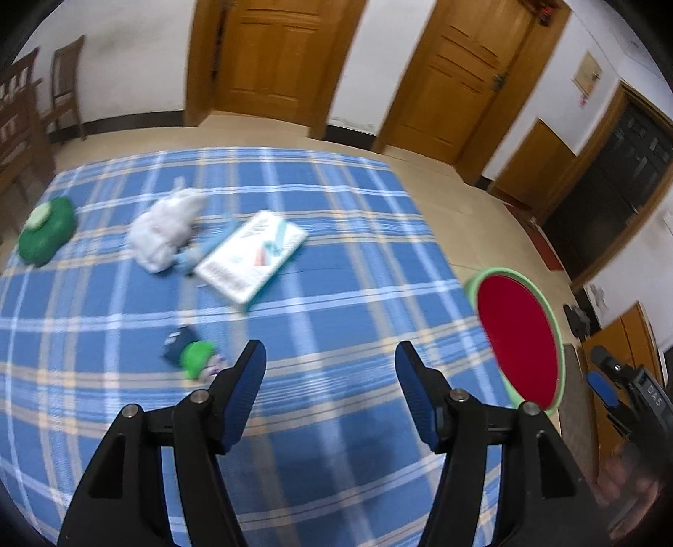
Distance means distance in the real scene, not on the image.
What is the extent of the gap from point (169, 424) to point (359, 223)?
0.26 m

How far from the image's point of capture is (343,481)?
0.432 feet

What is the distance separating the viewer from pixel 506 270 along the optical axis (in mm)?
348

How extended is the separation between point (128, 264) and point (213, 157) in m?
0.19

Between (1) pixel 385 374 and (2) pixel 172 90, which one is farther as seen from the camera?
(2) pixel 172 90

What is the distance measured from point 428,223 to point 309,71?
1.28m

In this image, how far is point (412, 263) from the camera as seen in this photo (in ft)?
0.87

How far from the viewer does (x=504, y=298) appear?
1.246 feet

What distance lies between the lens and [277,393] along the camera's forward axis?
159 millimetres

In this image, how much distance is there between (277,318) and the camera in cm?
19.1

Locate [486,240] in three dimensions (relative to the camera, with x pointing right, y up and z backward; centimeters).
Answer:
(98.4, 24.7, -144.6)

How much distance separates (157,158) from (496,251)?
1.72 m

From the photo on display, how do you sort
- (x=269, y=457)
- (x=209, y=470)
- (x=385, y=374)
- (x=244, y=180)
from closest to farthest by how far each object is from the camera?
(x=209, y=470), (x=269, y=457), (x=385, y=374), (x=244, y=180)

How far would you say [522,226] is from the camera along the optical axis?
1840 millimetres

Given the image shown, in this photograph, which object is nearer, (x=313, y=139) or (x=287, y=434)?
(x=287, y=434)

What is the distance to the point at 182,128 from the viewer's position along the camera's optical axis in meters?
1.33

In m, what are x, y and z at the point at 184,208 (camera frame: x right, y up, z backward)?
(-0.122, 0.058, -0.182)

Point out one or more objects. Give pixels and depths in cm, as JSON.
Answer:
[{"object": "bin", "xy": [519, 341], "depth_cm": 38.1}, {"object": "tabletop", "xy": [336, 421], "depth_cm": 15.7}]
